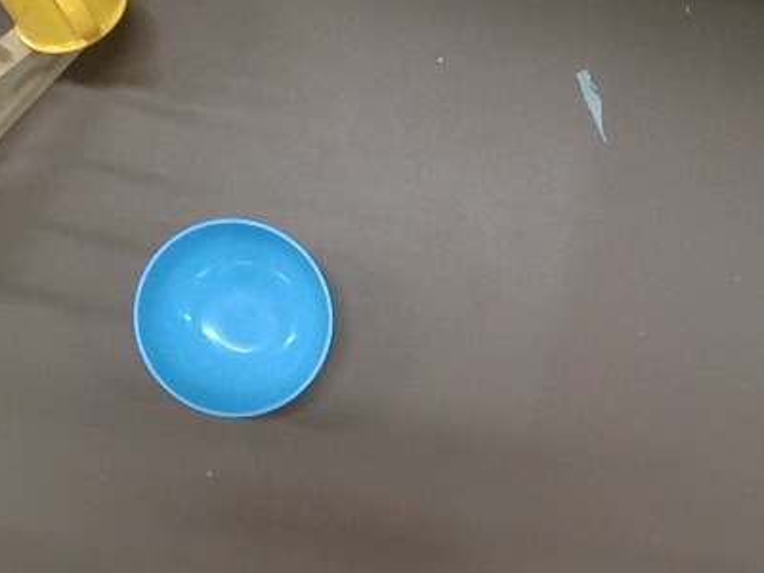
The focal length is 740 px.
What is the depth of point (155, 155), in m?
0.538
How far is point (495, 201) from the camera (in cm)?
54.9
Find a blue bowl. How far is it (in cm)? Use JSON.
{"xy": [233, 314], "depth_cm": 54.0}
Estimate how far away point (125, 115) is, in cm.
53.5
